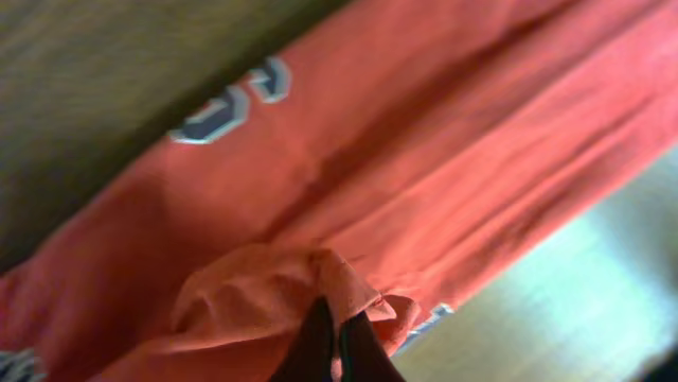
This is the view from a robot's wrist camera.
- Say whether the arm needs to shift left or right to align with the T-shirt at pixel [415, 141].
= right
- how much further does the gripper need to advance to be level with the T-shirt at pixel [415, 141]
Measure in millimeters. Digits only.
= 93
